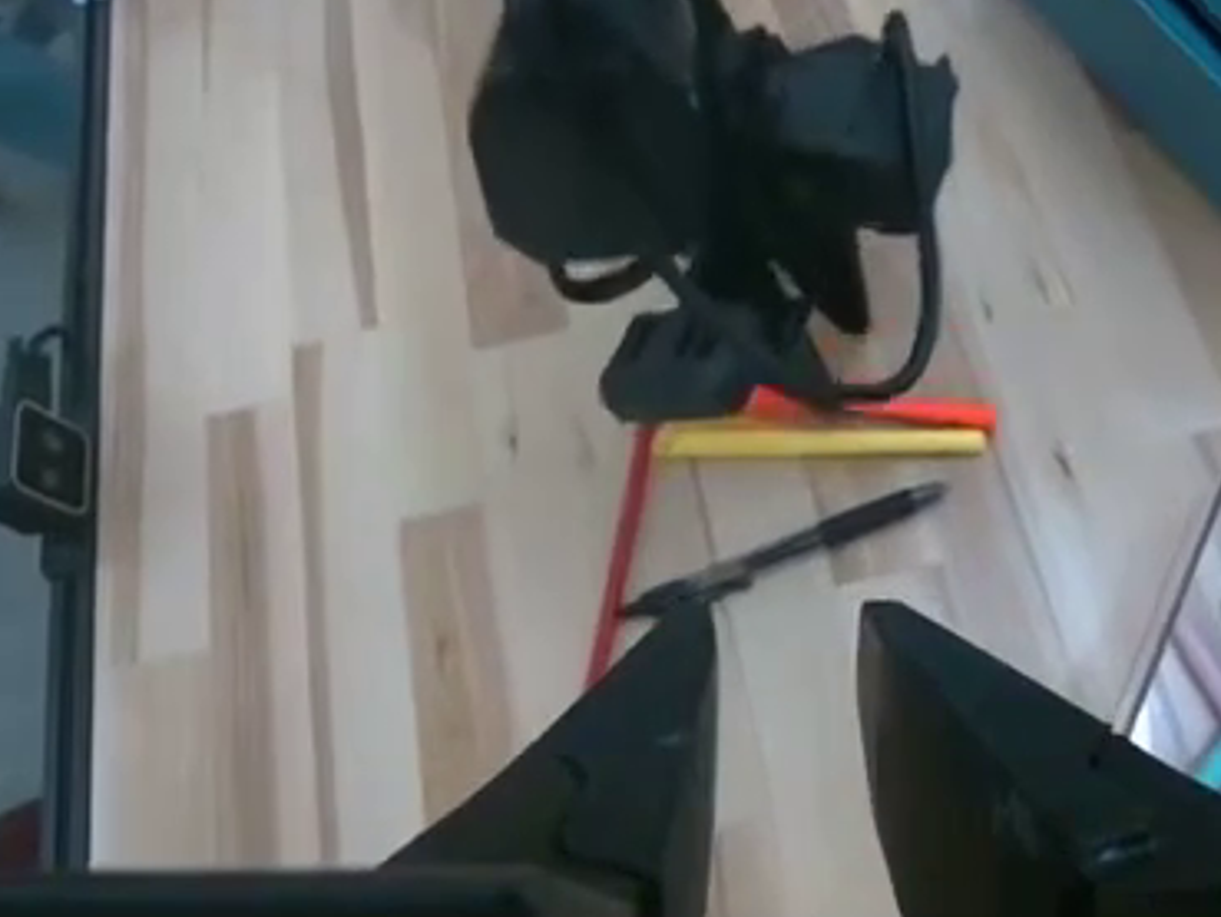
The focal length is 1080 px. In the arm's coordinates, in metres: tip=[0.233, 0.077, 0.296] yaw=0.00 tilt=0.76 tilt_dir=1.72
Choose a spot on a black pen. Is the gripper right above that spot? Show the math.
Black pen: at (888, 511)
Going straight down, the gripper lands at: (823, 825)
Error right in the picture ≈ 0.030 m
Error up in the picture ≈ 0.120 m
Picture right, in the arm's axes = (cos(yaw), sin(yaw)) = (cos(0.00), sin(0.00)) = (1.000, 0.000)
Picture up, in the arm's axes = (-sin(yaw), cos(yaw)) = (0.000, 1.000)
Move = error right * picture right + error up * picture up = 0.030 * (1.000, 0.000) + 0.120 * (0.000, 1.000) = (0.030, 0.120) m
Target = tip + move = (0.233, 0.077) + (0.030, 0.120) = (0.263, 0.197) m
Length of the move = sqrt(0.030^2 + 0.120^2) = 0.124 m
Lined up (within 0.02 m)? 0.124 >= 0.02, so no
